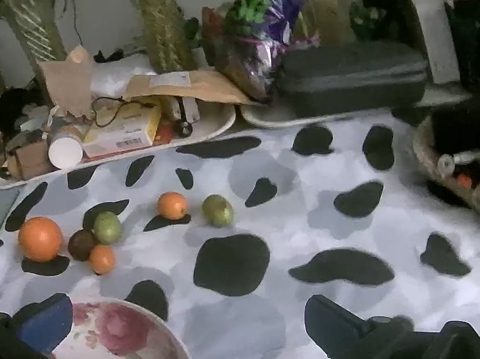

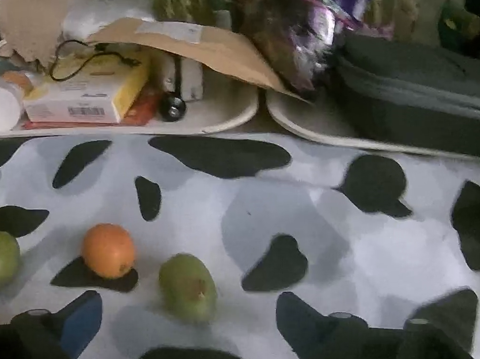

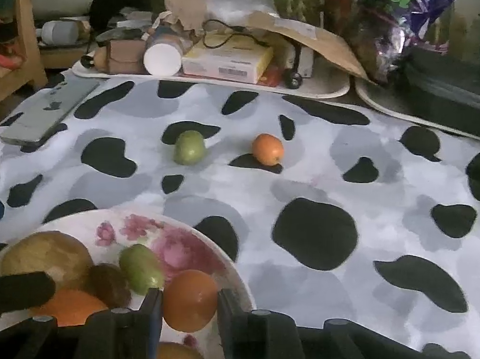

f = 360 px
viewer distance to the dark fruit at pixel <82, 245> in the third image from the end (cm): 36.8
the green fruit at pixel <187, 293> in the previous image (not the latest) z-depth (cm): 16.9
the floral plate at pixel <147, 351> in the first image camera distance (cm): 25.8
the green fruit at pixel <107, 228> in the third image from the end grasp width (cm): 3.2
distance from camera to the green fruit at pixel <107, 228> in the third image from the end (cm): 37.3
